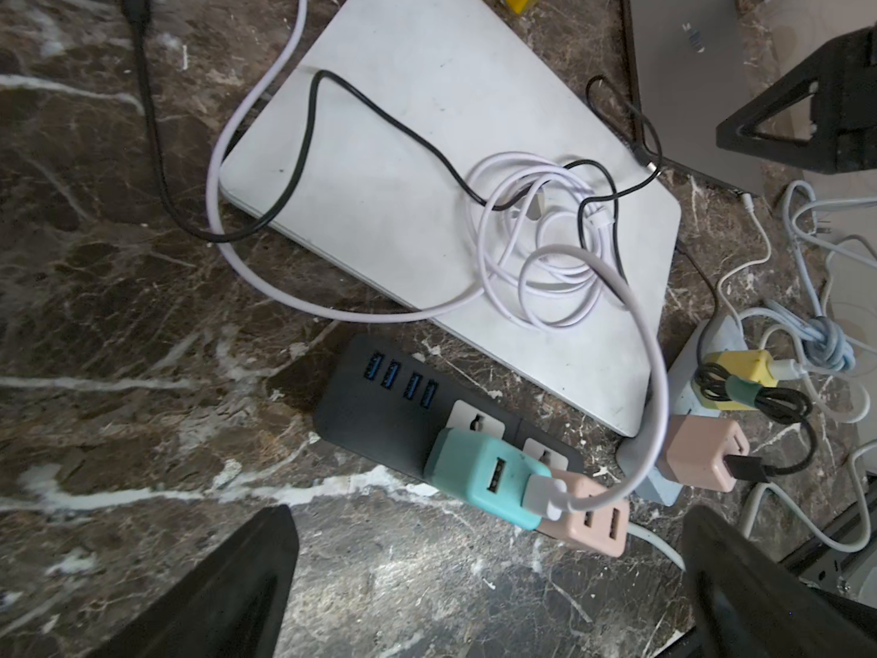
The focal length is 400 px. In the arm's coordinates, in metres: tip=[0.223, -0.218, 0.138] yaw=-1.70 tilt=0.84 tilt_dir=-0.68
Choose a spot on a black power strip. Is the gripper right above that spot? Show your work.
Black power strip: pixel (381, 404)
Spot straight below the gripper: (355, 459)
Error right in the picture ≈ 0.003 m
Error up in the picture ≈ 0.026 m
Picture right, in the arm's axes = (cos(yaw), sin(yaw)) = (cos(-1.70), sin(-1.70)) = (-0.129, -0.992)
Picture up, in the arm's axes = (-sin(yaw), cos(yaw)) = (0.992, -0.129)
Move = error right × picture right + error up × picture up = 0.003 × (-0.129, -0.992) + 0.026 × (0.992, -0.129) = (0.025, -0.006) m
Target = tip + move = (0.223, -0.218) + (0.025, -0.006) = (0.248, -0.224) m
Length of the move = √(0.025² + (-0.006)²) = 0.026 m
Lined up (within 0.02 m)? 0.026 ≥ 0.02, so no
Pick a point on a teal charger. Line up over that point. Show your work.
Teal charger: pixel (484, 477)
Spot straight below the gripper: (355, 459)
Error right in the picture ≈ 0.032 m
Error up in the picture ≈ -0.001 m
Picture right, in the arm's axes = (cos(yaw), sin(yaw)) = (cos(-1.70), sin(-1.70)) = (-0.129, -0.992)
Picture up, in the arm's axes = (-sin(yaw), cos(yaw)) = (0.992, -0.129)
Move = error right × picture right + error up × picture up = 0.032 × (-0.129, -0.992) + (-0.001) × (0.992, -0.129) = (-0.005, -0.032) m
Target = tip + move = (0.223, -0.218) + (-0.005, -0.032) = (0.218, -0.250) m
Length of the move = √((-0.005)² + (-0.032)²) = 0.032 m
Already lined up (within 0.02 m)? 0.032 ≥ 0.02, so no
